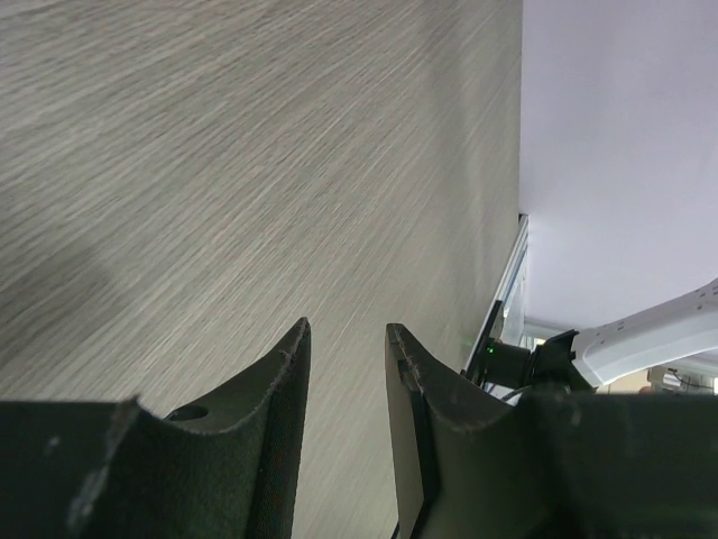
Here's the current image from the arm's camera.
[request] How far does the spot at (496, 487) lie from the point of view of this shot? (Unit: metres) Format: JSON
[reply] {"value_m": 0.045}
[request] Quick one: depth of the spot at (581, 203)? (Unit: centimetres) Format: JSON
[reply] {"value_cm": 74.2}
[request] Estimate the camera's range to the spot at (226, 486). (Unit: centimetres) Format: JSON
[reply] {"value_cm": 5.6}
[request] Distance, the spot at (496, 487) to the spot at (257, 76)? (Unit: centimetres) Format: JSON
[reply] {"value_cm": 18.8}
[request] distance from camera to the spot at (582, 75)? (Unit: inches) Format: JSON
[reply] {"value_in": 24.1}
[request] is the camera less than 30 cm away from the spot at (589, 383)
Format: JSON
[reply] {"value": false}
